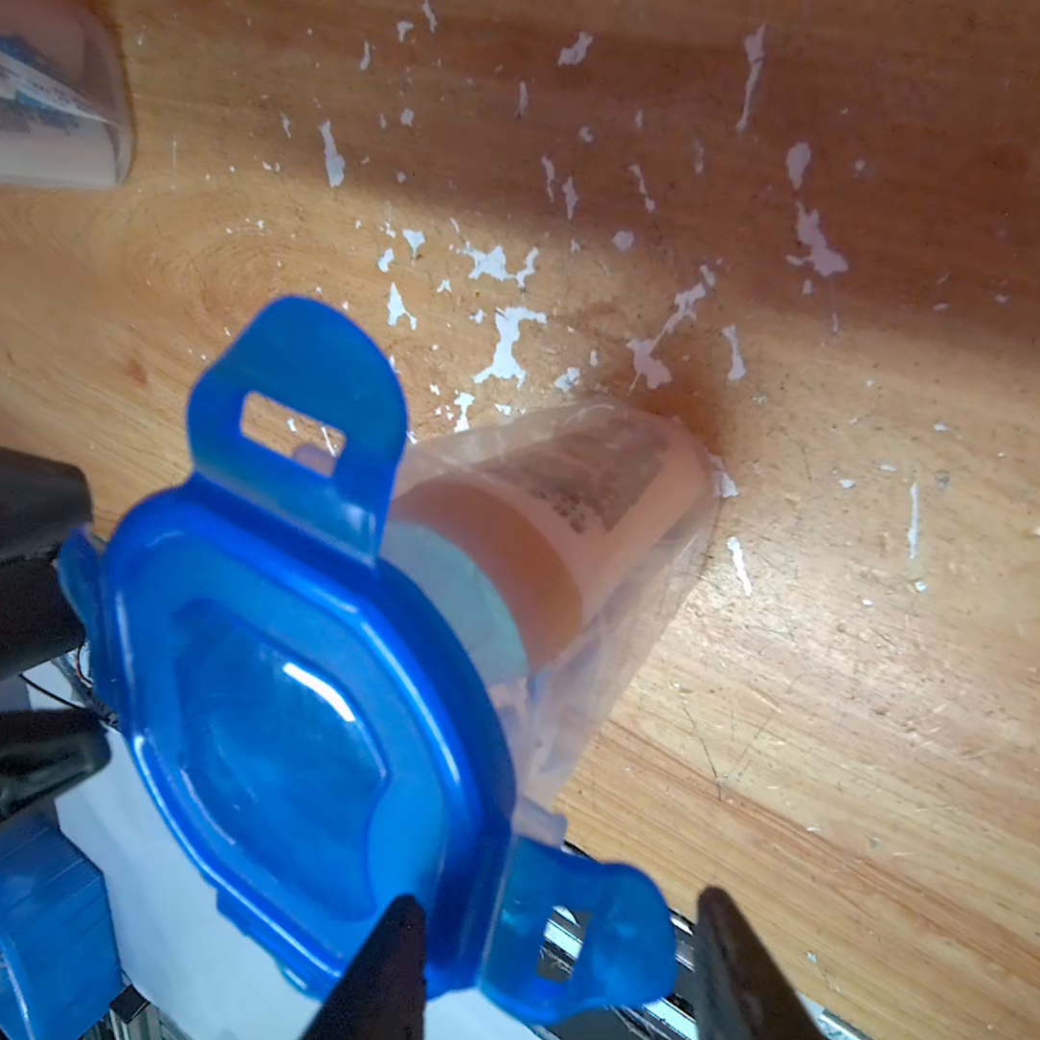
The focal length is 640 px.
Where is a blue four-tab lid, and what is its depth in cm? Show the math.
Pixel: (286, 680)
Opposite edges: (187, 418), (477, 983)
Size in pixels = sqrt((477 - 187)^2 + (983 - 418)^2) = 635 px
True size: about 9.2 cm
Distance = focal length * true size / size in pixels = 640 * 9.2 / 635 = 9.3 cm
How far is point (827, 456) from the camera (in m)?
0.19
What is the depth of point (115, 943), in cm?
64.0
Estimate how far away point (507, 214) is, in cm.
21.1
